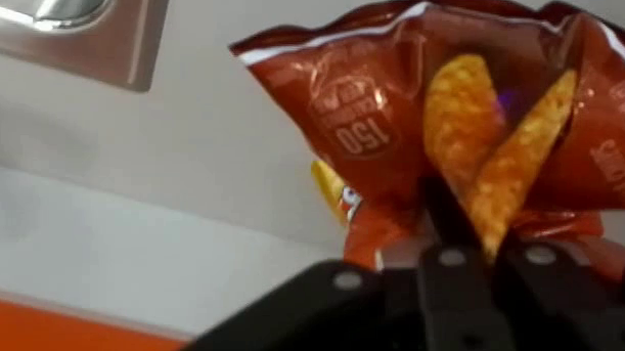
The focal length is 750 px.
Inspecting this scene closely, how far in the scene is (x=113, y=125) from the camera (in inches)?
21.22

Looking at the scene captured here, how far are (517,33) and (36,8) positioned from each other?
40.0 centimetres

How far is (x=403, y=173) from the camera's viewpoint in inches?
6.14

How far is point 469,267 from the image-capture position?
0.396 feet

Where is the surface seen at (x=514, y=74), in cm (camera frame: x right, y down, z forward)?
(4.1, -2.0, 14.9)

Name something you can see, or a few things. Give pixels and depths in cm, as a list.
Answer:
- orange packet (506, 122): 14.6 cm

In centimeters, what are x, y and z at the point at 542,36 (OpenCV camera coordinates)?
(4.7, -2.8, 15.0)

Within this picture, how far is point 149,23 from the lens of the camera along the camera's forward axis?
18.13 inches

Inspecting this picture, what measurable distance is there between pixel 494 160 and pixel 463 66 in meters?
0.022

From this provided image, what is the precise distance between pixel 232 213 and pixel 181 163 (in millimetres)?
67

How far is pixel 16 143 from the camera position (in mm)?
564

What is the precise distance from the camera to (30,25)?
474mm

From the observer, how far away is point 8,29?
478mm

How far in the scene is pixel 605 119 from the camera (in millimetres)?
140

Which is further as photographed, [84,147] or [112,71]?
[84,147]

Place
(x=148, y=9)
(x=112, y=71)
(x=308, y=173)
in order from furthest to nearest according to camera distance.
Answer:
(x=308, y=173) → (x=112, y=71) → (x=148, y=9)
